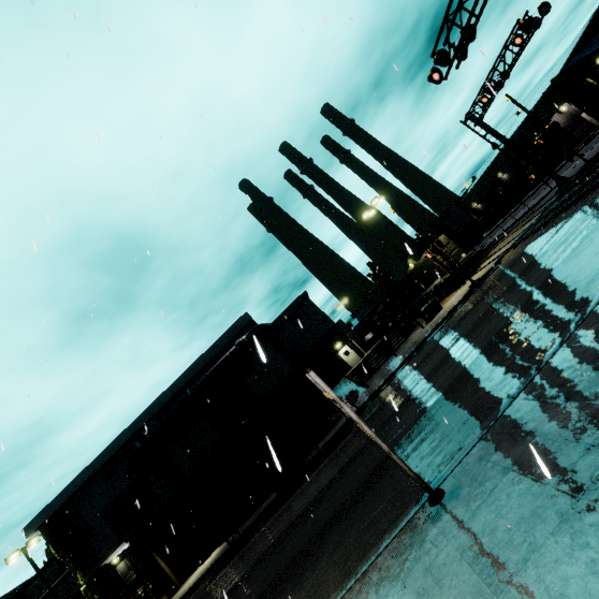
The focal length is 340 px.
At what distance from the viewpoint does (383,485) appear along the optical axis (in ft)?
27.4

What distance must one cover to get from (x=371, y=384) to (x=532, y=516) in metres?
22.1

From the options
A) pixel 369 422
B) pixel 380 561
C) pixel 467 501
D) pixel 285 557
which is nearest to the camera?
pixel 467 501

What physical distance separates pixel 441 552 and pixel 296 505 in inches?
483

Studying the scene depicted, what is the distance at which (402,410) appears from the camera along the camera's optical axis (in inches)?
508

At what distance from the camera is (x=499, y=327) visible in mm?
11118

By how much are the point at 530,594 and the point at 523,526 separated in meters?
0.76

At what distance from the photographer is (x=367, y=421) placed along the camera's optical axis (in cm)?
1680

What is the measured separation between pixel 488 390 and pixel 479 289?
15.3m

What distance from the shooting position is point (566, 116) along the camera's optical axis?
46.8 metres

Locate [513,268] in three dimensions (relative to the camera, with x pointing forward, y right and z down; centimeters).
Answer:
(1734, 1075, -147)

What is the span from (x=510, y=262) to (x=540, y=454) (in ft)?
60.3

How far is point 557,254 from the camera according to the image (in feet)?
41.0

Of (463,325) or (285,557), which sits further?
(463,325)

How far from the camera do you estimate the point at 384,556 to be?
17.0 feet

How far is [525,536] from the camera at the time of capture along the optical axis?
340 centimetres

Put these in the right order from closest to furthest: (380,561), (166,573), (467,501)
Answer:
(467,501), (380,561), (166,573)

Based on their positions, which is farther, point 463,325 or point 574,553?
point 463,325

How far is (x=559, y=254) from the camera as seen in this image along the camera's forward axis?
12.3 m

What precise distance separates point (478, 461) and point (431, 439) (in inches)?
126

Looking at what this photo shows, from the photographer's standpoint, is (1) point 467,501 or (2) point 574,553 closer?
(2) point 574,553

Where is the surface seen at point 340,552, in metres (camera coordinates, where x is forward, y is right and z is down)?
(7.30, 0.92, 5.60)

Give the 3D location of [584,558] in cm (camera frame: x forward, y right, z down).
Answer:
(275, 237, 216)
